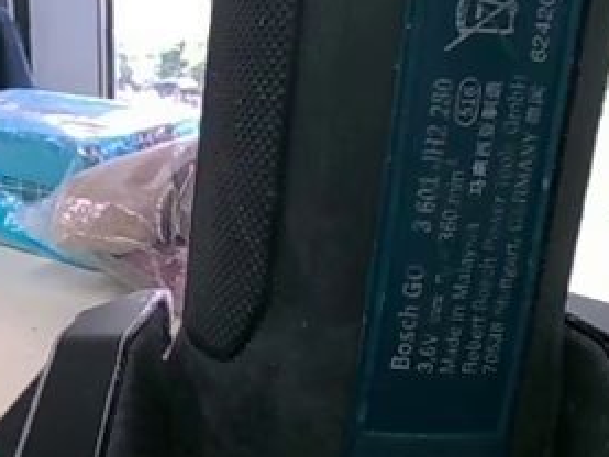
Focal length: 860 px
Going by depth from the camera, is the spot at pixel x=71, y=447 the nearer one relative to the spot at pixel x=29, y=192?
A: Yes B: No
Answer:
A
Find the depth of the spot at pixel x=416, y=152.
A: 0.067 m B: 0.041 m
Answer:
A
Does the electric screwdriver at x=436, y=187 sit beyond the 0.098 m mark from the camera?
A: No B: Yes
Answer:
A
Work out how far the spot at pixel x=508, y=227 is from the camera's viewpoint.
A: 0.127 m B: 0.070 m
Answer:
B
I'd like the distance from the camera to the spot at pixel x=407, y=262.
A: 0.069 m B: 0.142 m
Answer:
A
